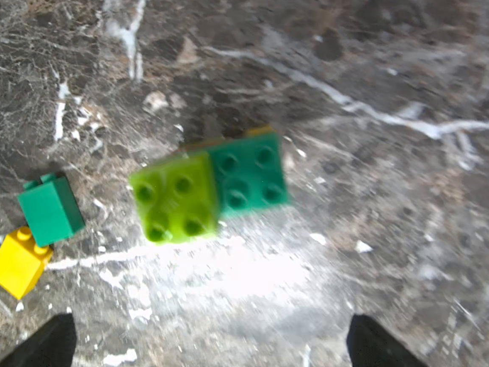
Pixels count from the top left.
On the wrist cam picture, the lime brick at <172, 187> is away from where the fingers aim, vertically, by 2.8 centimeters up.
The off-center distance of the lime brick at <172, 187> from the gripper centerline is 1.5 centimeters to the left.
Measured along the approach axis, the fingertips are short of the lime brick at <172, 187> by 3.4 centimeters.
